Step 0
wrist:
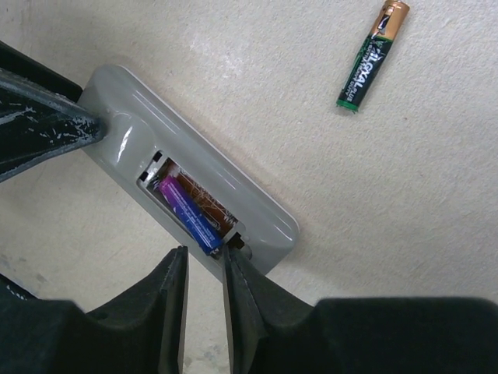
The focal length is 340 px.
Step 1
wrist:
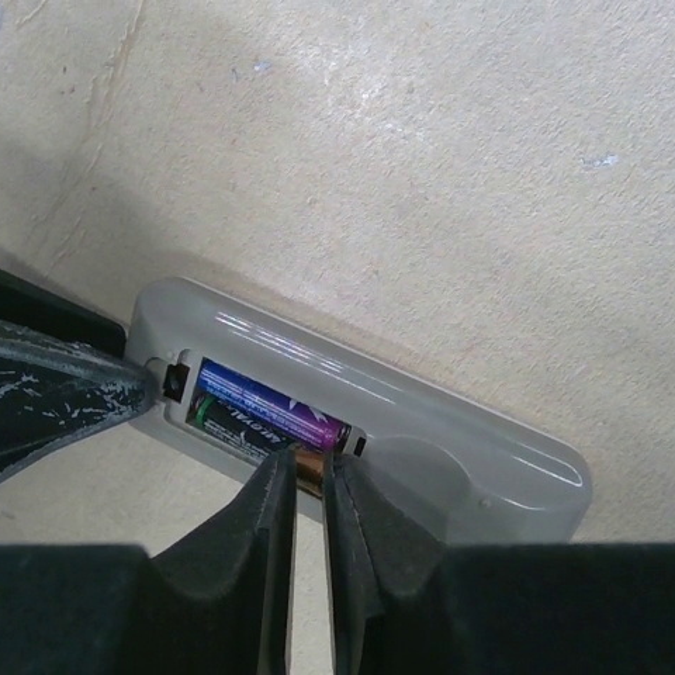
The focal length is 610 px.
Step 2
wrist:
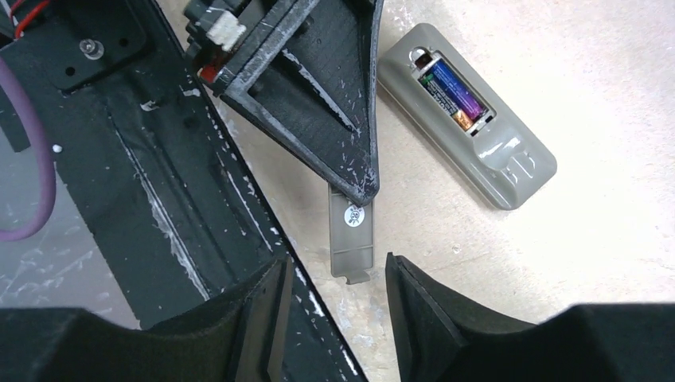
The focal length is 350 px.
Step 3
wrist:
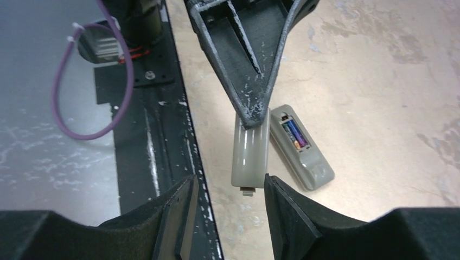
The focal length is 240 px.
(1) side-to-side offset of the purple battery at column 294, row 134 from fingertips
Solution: 9.1 cm right
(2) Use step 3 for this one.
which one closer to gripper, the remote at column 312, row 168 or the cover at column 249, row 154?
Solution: The cover
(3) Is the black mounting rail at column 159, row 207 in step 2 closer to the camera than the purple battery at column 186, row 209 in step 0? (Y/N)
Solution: N
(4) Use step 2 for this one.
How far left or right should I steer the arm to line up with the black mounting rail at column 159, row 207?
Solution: 12.2 cm left
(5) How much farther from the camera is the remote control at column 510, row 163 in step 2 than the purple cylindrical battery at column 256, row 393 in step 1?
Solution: 5.2 cm
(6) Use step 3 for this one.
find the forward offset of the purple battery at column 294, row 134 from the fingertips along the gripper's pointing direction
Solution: 15.4 cm
